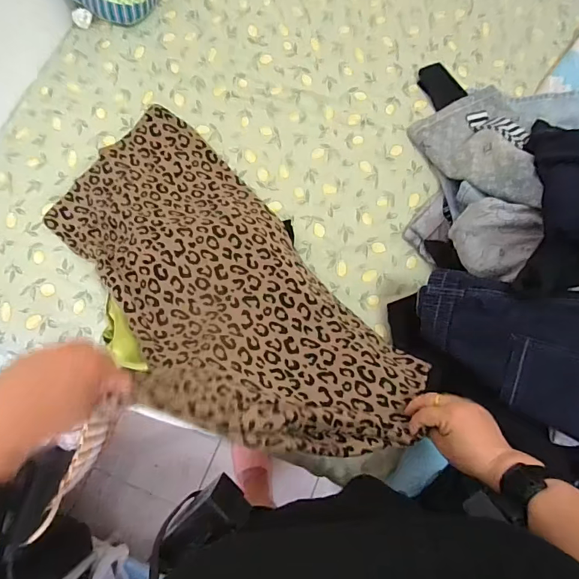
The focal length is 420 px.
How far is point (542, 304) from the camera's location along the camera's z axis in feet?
1.80

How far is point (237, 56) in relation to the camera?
86.3 centimetres

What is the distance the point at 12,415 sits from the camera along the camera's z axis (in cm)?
29.7

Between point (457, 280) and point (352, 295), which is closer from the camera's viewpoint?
point (457, 280)

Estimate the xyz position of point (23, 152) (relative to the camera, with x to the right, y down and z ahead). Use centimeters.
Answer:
(-50.6, -26.1, 79.9)

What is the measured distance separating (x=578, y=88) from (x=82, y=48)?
3.263ft

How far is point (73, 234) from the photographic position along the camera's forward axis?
0.76 m

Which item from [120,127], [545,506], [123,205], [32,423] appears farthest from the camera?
[120,127]

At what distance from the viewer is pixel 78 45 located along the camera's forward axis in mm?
868

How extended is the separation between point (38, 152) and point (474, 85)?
87.2 cm

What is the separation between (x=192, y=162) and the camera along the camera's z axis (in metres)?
0.79

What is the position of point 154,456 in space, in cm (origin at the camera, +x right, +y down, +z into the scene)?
(-39.0, 48.1, 121.1)

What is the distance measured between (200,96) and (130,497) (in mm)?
1076

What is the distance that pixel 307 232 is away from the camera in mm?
785

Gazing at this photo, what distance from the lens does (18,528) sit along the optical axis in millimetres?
325

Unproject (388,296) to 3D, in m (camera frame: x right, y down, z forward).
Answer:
(0.177, 0.013, 0.754)

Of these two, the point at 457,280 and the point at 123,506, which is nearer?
the point at 457,280

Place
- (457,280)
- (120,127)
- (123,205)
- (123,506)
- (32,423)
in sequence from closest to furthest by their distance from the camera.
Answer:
(32,423) → (457,280) → (123,205) → (120,127) → (123,506)

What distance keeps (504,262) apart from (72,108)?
836mm

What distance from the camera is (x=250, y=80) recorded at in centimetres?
85.4

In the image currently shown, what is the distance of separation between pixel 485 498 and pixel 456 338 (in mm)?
211

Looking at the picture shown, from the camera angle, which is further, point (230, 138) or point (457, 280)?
point (230, 138)

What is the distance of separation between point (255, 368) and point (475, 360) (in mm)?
303
